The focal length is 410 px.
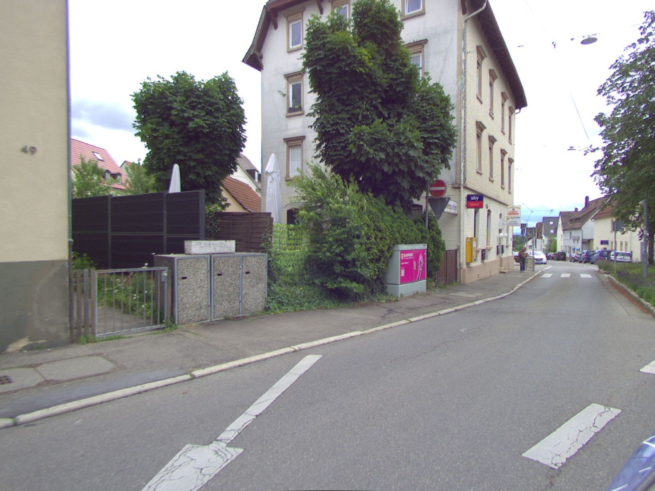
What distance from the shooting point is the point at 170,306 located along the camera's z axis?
7294 millimetres

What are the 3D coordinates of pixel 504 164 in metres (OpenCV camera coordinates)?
(10.93, -4.80, 25.01)

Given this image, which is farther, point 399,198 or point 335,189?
point 399,198

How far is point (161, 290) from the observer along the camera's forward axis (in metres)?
7.73

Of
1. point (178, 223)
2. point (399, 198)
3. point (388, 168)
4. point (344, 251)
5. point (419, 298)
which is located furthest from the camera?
point (399, 198)

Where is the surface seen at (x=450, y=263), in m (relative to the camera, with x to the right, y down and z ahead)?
(4.83, 0.68, 15.96)

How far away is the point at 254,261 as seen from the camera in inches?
340

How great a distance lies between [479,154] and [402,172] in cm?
855

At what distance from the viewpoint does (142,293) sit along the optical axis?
8643mm

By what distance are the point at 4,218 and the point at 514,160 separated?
29.3m

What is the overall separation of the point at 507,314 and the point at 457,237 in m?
8.09

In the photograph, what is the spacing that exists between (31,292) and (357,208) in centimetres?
752

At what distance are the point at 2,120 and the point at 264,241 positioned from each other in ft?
17.1

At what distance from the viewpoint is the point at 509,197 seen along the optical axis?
26025mm

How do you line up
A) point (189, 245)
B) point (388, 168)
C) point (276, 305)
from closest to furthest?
point (189, 245) → point (276, 305) → point (388, 168)

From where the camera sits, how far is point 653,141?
1443 centimetres

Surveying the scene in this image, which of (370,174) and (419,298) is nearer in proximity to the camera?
(419,298)

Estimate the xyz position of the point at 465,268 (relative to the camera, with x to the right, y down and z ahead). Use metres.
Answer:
(5.70, 0.90, 16.78)

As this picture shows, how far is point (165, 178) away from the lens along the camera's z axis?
1853 cm

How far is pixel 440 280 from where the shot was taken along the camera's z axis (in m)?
15.3

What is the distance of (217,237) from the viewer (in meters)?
10.2

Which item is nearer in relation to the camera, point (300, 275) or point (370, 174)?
point (300, 275)

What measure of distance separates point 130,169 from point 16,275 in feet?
88.8
